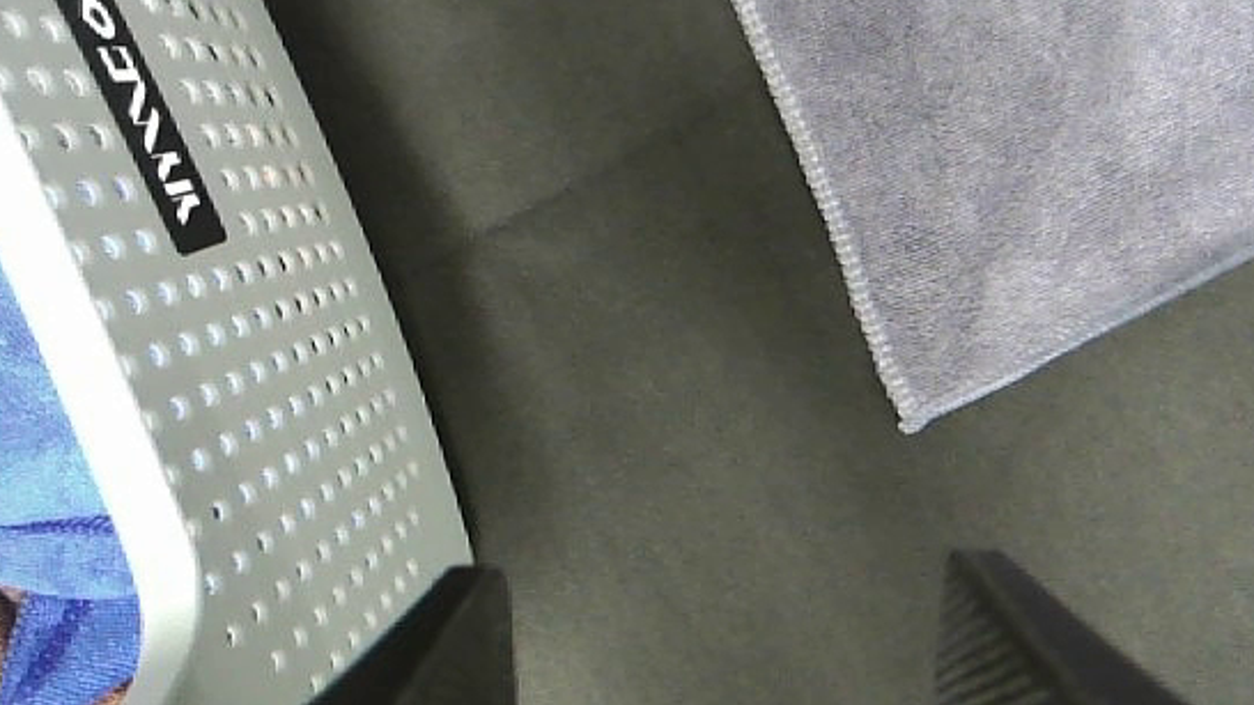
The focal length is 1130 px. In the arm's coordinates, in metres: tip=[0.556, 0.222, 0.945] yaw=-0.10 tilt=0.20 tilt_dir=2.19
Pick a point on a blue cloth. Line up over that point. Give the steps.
Blue cloth: at (53, 547)
Where the gripper would land: (797, 295)
Gap right in the image ≈ -0.191 m
Gap up in the image ≈ -0.065 m
Image right, in the arm's axes = (cos(yaw), sin(yaw)) = (cos(-0.10), sin(-0.10)) = (0.995, -0.100)
Image up, in the arm's axes = (-sin(yaw), cos(yaw)) = (0.100, 0.995)
Move = gap right · image right + gap up · image up = -0.191 · (0.995, -0.100) + (-0.065) · (0.100, 0.995) = (-0.197, -0.046) m
Target = tip + move = (0.556, 0.222) + (-0.197, -0.046) = (0.359, 0.176) m
Distance to move = √((-0.197)² + (-0.046)²) = 0.202 m
Lined up before the move (within 0.02 m)? 0.202 ≥ 0.02, so no
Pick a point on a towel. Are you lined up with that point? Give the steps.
Towel: at (1078, 72)
Where the gripper would land: (797, 295)
Gap right in the image ≈ 0.074 m
Gap up in the image ≈ 0.064 m
Image right, in the arm's axes = (cos(yaw), sin(yaw)) = (cos(-0.10), sin(-0.10)) = (0.995, -0.100)
Image up, in the arm's axes = (-sin(yaw), cos(yaw)) = (0.100, 0.995)
Move = gap right · image right + gap up · image up = 0.074 · (0.995, -0.100) + 0.064 · (0.100, 0.995) = (0.080, 0.056) m
Target = tip + move = (0.556, 0.222) + (0.080, 0.056) = (0.636, 0.278) m
Distance to move = √(0.080² + 0.056²) = 0.098 m
Lined up (within 0.02 m)? 0.098 ≥ 0.02, so no
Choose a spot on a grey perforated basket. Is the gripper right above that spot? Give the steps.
Grey perforated basket: at (230, 368)
Where the gripper would land: (797, 295)
Gap right in the image ≈ -0.109 m
Gap up in the image ≈ 0.000 m
Image right, in the arm's axes = (cos(yaw), sin(yaw)) = (cos(-0.10), sin(-0.10)) = (0.995, -0.100)
Image up, in the arm's axes = (-sin(yaw), cos(yaw)) = (0.100, 0.995)
Move = gap right · image right + gap up · image up = -0.109 · (0.995, -0.100) + 0.000 · (0.100, 0.995) = (-0.108, 0.011) m
Target = tip + move = (0.556, 0.222) + (-0.108, 0.011) = (0.448, 0.233) m
Distance to move = √((-0.108)² + 0.011²) = 0.109 m
Lined up (within 0.02 m)? 0.109 ≥ 0.02, so no
